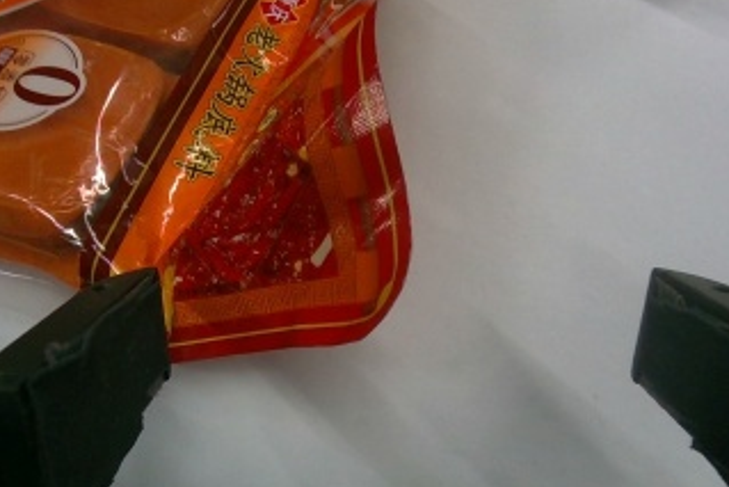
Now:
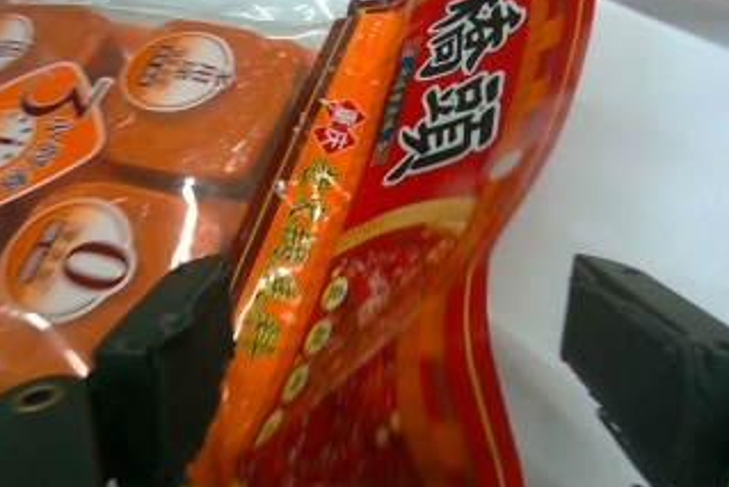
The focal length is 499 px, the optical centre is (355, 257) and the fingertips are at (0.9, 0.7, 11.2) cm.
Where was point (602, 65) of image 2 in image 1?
out of view
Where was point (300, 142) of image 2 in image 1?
[245, 11]
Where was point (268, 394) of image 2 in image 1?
[204, 203]
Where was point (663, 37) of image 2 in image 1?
out of view
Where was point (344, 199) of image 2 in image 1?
[283, 61]
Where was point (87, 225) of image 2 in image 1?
[41, 52]
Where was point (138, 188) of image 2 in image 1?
[88, 37]
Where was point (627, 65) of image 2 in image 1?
out of view
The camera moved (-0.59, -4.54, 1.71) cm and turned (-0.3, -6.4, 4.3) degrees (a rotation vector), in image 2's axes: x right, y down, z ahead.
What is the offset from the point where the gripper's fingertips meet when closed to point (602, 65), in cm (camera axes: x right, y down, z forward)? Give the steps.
Match in image 1: out of view, so can't triangulate
Depth ≈ 16.9 cm
Right of the camera = (x - centre x) * depth / focal length = (602 - 355) * 16.9 / 499 = 8.4 cm
Down from the camera = (y - centre y) * depth / focal length = (65 - 257) * 16.9 / 499 = -6.5 cm
From the fingertips = (right, down, depth) - fingertips = (8.4, -6.5, 16.9) - (0.9, 0.7, 11.2) = (7.5, -7.2, 5.7) cm
If I closed now, would that point be between the fingertips? no
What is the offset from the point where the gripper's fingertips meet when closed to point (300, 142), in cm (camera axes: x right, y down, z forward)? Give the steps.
Match in image 1: (245, 11)
Lens distortion: small
Without the rotation = (245, 11) rotated by (0.3, 6.4, -4.3) degrees = (284, 19)
Disparity in y = 19 - 142 = -123 px
Pixels from centre = 19 - 257 = -238 px
Depth = (focal length * move down - pixels from centre * move ahead) / disparity = (499 * (-4.54) - (-238) * 1.71) / (-123) = (-2265.46 - (-406.98)) / (-123) = -1858.48 / (-123) = 15.1 cm
Right of the camera = (x - centre x) * depth / focal length = (300 - 355) * 15.1 / 499 = -1.7 cm
Down from the camera = (y - centre y) * depth / focal length = (142 - 257) * 15.1 / 499 = -3.5 cm
From the fingertips = (right, down, depth) - fingertips = (-1.7, -3.5, 15.1) - (0.9, 0.7, 11.2) = (-2.6, -4.2, 3.9) cm
If I closed now, would that point be between the fingertips? no
